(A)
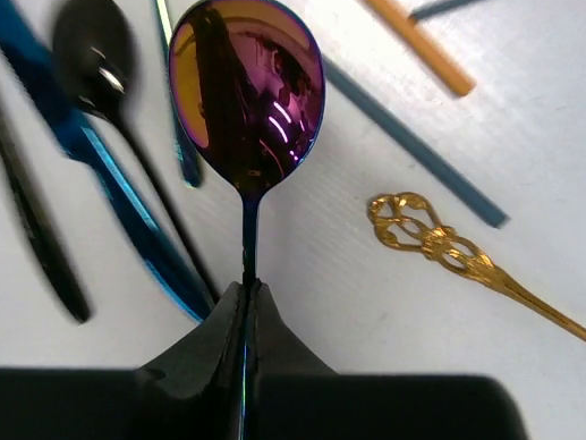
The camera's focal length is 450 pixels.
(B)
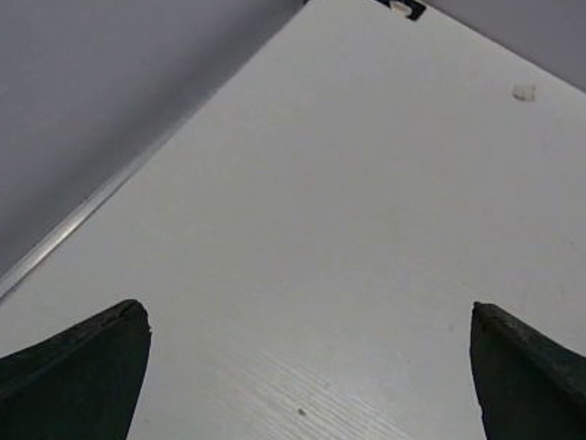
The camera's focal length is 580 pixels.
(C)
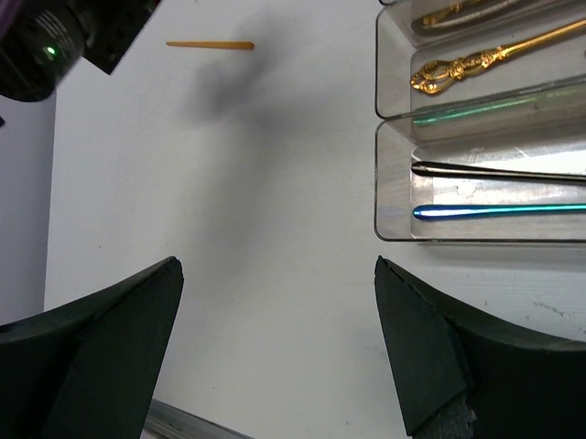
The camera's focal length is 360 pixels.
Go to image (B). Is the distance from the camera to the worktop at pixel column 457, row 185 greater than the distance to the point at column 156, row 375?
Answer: yes
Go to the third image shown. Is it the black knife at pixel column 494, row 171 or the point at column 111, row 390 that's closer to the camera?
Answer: the point at column 111, row 390
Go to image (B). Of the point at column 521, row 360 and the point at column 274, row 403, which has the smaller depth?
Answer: the point at column 521, row 360
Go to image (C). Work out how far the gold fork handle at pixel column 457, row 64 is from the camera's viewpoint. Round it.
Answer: about 26 cm
